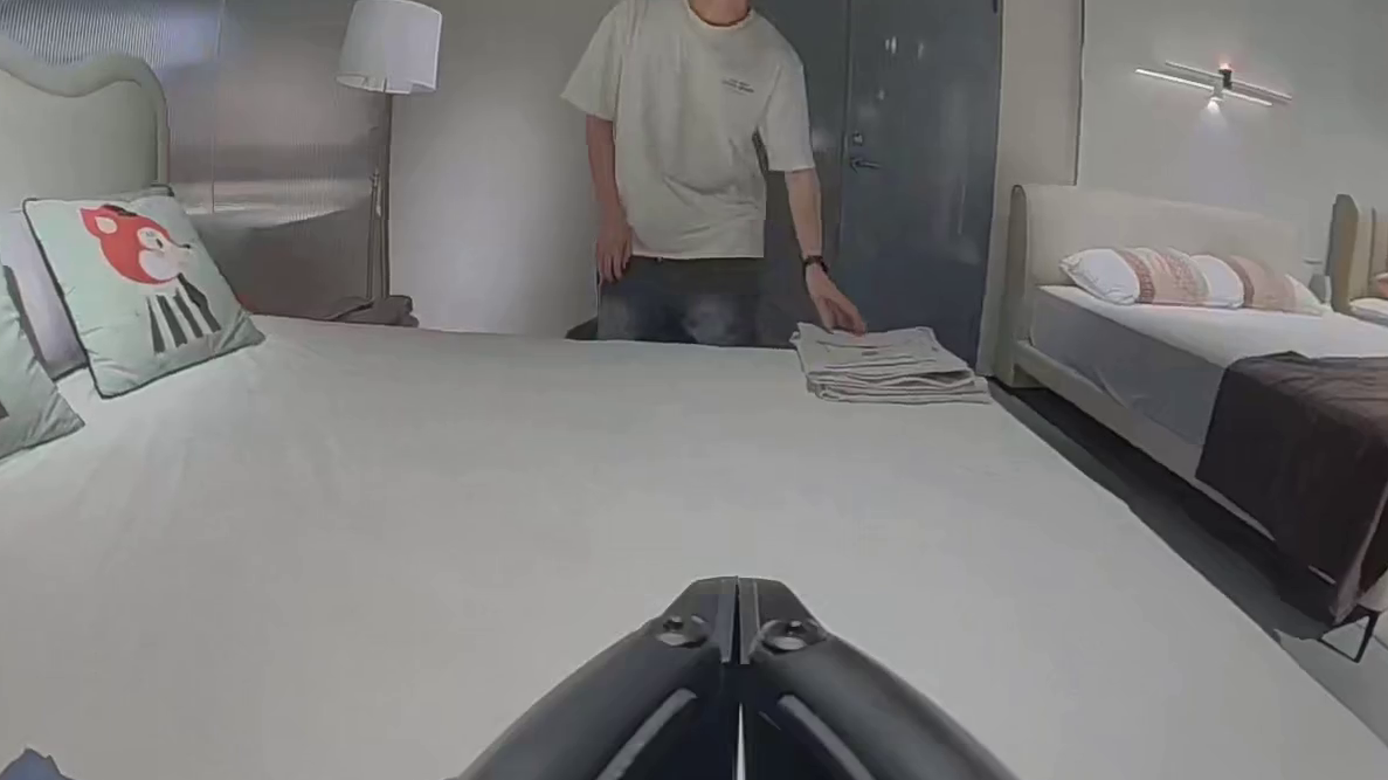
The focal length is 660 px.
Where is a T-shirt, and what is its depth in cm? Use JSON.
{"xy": [690, 91], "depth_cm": 141.0}
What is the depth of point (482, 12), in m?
2.612
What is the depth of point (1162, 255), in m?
2.566
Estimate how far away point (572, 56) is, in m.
2.683
